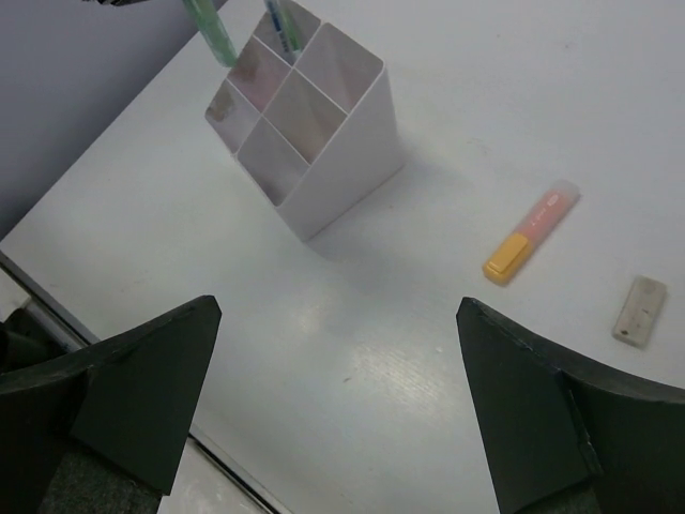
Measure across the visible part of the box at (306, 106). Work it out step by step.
Real span ≈ 21.1 cm
Endpoints: (252, 36), (371, 189)
Span in the image = √((371 - 252)² + (189 - 36)²) = 194 px
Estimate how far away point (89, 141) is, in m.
0.684
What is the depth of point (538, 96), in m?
0.452
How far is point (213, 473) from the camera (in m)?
0.355
